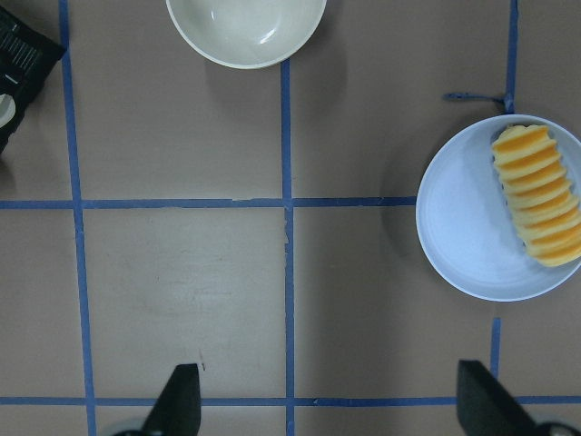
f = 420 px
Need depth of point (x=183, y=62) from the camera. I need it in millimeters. 456
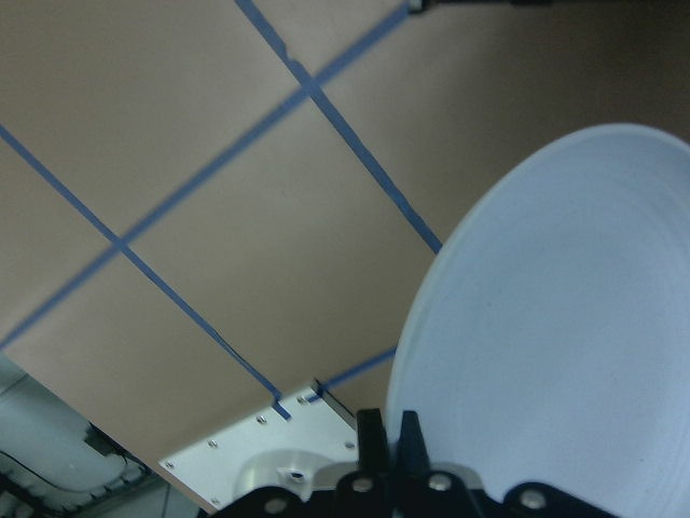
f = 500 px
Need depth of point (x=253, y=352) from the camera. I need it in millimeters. 529
